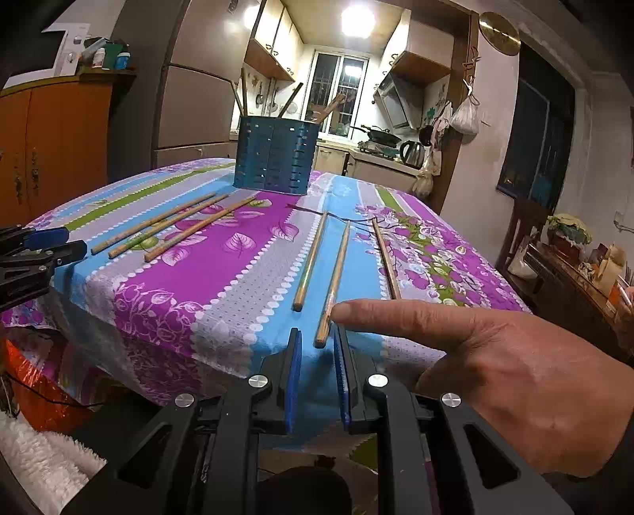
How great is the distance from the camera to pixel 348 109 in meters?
2.97

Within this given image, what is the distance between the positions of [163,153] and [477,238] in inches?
72.26

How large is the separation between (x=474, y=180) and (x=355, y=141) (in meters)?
2.36

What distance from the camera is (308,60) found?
2.50 m

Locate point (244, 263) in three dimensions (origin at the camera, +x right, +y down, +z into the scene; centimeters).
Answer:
(-6.1, -0.6, 20.4)

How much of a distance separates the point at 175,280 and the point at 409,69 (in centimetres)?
224.1

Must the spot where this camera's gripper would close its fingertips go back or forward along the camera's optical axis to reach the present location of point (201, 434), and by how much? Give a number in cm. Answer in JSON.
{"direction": "back", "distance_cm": 7.6}

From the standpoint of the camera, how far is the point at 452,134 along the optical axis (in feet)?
3.72

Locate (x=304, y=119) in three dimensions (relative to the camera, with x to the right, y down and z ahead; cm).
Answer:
(-16.6, -218.2, 304.9)

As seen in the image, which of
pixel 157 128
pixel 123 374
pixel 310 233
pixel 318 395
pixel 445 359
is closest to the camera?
pixel 445 359

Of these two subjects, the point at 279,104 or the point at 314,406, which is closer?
the point at 314,406

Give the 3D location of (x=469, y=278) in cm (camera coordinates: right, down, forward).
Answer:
(19.2, 1.0, 26.2)

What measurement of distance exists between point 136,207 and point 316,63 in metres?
3.69

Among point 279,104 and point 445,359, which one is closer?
point 445,359

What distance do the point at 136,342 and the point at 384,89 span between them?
2.89 meters

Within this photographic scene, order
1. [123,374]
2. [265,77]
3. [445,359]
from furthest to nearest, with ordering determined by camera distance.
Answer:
[265,77]
[123,374]
[445,359]

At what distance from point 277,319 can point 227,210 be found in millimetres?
206

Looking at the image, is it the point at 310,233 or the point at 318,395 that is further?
the point at 310,233

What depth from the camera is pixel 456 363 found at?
3.86 inches

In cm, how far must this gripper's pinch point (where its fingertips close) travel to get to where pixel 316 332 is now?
2.0

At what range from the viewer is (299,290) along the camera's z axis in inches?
6.98

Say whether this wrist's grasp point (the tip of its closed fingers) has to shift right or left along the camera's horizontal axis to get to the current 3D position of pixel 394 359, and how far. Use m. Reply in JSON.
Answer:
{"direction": "right", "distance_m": 0.047}

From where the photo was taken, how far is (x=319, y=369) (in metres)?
0.13

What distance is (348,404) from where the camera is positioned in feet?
0.23

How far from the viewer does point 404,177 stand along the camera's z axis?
1.52m

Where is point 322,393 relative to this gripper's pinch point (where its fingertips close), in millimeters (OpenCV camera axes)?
(3, 38, 5)

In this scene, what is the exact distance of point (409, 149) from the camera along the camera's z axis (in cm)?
156.0
